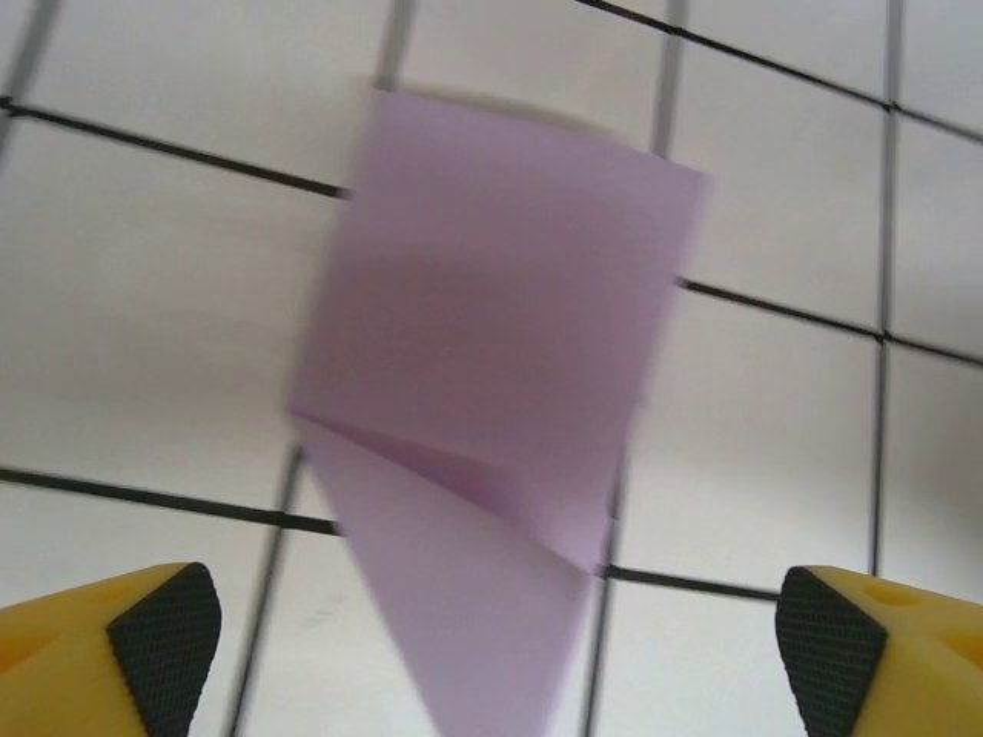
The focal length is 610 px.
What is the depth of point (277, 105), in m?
0.190
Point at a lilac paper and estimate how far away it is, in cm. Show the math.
Pixel: (489, 313)
Edge pixels: (397, 640), (545, 127)
Apparent size = √((545 - 397)² + (640 - 127)²) = 534 px
Actual size ≈ 17.2 cm
Depth = focal length × actual size / apparent size = 610 × 17.2 / 534 = 19.6 cm
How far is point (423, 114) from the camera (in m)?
0.201
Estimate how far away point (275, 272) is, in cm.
18.2
